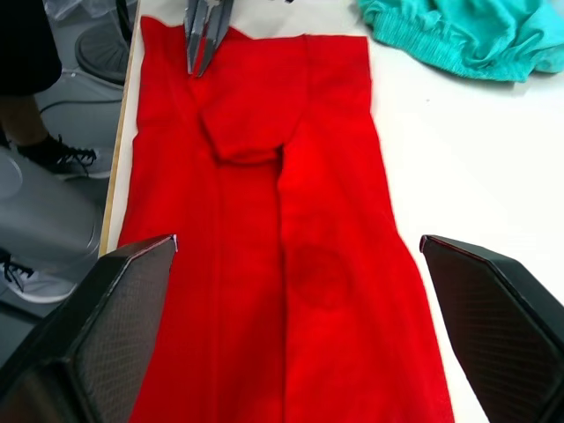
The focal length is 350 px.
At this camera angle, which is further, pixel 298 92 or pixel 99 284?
pixel 298 92

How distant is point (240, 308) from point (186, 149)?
112 mm

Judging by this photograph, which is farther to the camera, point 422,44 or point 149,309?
point 422,44

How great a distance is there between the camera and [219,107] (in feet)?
0.828

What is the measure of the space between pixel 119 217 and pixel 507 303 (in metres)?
0.194

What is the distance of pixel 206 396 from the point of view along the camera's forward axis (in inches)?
6.38

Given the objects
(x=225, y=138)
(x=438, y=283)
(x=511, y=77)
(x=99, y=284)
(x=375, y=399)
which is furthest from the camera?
(x=511, y=77)

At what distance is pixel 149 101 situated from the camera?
0.246m

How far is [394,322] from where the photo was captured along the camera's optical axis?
0.190 m

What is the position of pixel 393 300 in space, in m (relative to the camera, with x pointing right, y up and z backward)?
(0.064, -0.049, -0.197)

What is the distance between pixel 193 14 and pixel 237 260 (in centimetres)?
21.6

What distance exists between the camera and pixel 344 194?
0.764ft

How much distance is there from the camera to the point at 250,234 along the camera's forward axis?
8.22 inches

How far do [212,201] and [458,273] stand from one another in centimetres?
16.1

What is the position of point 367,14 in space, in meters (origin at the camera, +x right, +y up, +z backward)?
(0.091, 0.211, -0.365)

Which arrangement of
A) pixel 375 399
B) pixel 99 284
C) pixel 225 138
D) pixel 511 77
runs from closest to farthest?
pixel 99 284 < pixel 375 399 < pixel 225 138 < pixel 511 77

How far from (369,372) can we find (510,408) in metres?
0.121

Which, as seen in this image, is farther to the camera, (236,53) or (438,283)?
(236,53)

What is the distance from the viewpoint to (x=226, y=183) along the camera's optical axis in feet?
0.744

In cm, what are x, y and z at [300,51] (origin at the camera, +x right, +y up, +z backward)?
(1.7, 14.2, -30.3)

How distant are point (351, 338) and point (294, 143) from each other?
13.4 centimetres

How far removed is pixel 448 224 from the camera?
241 millimetres

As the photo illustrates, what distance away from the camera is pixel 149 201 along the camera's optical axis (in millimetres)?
207
